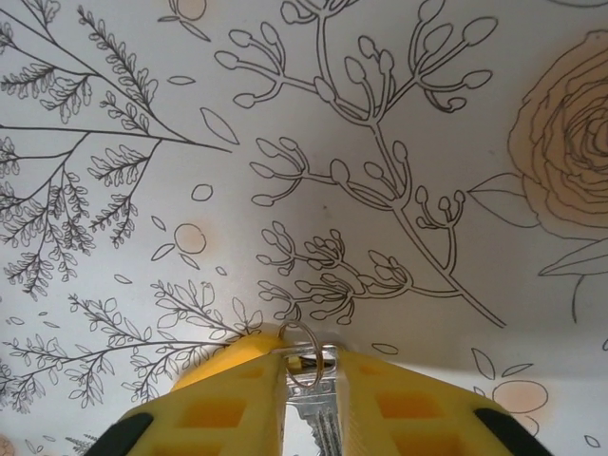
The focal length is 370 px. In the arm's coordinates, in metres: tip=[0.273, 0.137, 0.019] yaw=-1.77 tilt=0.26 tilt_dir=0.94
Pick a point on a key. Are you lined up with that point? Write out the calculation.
Key: pixel (307, 417)
Where the gripper would land: (318, 348)
Offset right in the image ≈ -0.004 m
Offset up in the image ≈ -0.027 m
Image right, in the arm's axes = (cos(yaw), sin(yaw)) = (cos(-1.77), sin(-1.77)) = (-0.198, -0.980)
Image up, in the arm's axes = (-sin(yaw), cos(yaw)) = (0.980, -0.198)
Move = offset right × image right + offset up × image up = -0.004 × (-0.198, -0.980) + (-0.027) × (0.980, -0.198) = (-0.026, 0.009) m
New position = tip + move = (0.273, 0.137) + (-0.026, 0.009) = (0.247, 0.146) m
Length of the move = √((-0.026)² + 0.009²) = 0.028 m
Lined up (within 0.02 m)? 0.028 ≥ 0.02, so no
